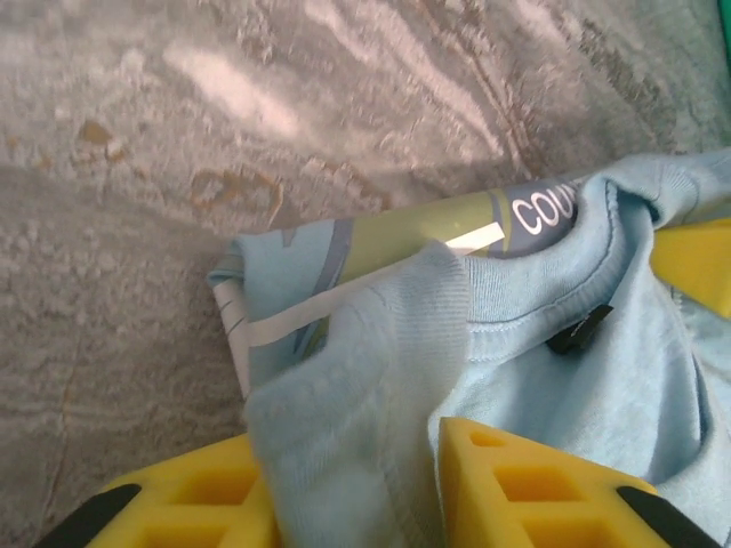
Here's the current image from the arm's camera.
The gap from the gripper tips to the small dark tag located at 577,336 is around 0.07 m.
